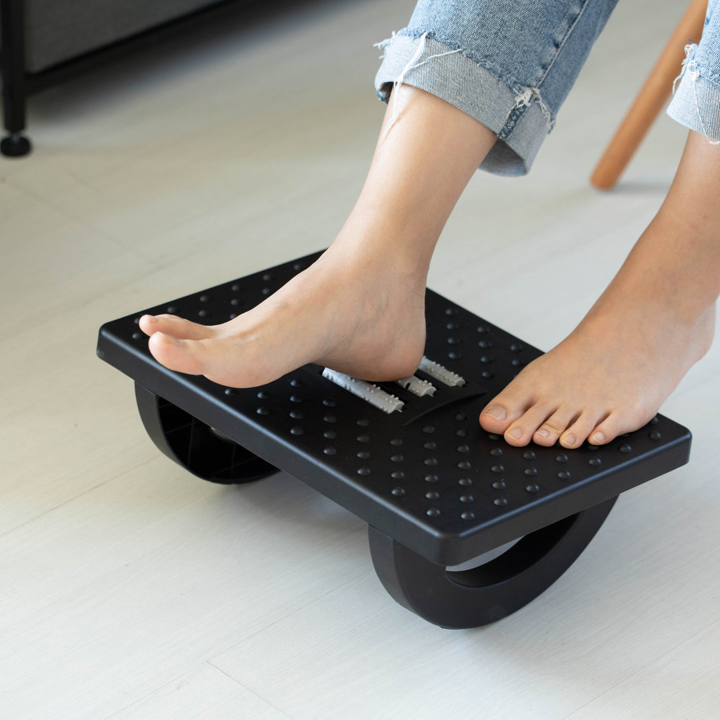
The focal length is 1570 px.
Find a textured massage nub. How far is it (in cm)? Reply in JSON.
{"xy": [365, 391], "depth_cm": 125.8}
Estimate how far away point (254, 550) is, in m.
1.316
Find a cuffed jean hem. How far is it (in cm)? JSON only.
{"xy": [470, 98], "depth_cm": 125.2}
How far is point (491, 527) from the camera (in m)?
1.131
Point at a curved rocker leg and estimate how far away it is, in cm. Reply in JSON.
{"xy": [487, 579], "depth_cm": 124.3}
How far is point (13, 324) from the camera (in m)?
1.573
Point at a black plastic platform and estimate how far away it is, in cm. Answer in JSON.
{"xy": [404, 457], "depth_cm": 118.6}
